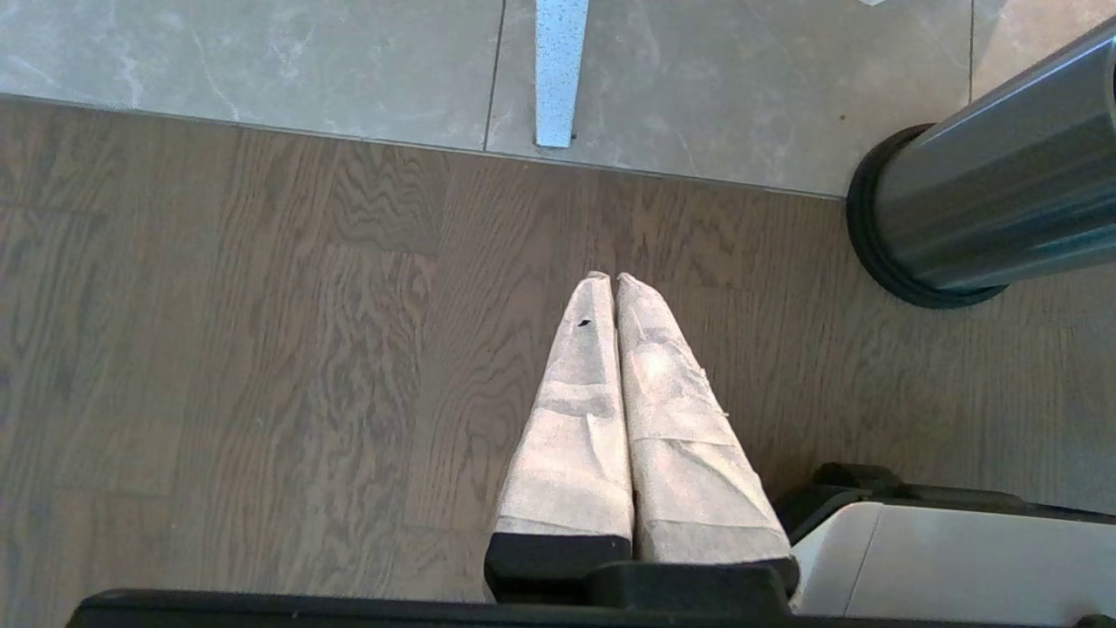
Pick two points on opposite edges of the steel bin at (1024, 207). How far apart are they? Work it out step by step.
True size ≈ 18.1 cm
Edge pixels: (969, 105), (1059, 271)
Apparent size = √((1059 - 969)² + (271 - 105)²) = 189 px
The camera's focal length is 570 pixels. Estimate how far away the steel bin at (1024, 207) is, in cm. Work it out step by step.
Depth = focal length × true size / apparent size = 570 × 18.1 / 189 = 54.6 cm
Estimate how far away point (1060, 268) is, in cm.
53.9
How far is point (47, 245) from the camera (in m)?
0.661
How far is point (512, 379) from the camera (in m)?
0.668
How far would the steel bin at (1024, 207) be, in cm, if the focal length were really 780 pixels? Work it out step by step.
Depth = focal length × true size / apparent size = 780 × 18.1 / 189 = 74.7 cm
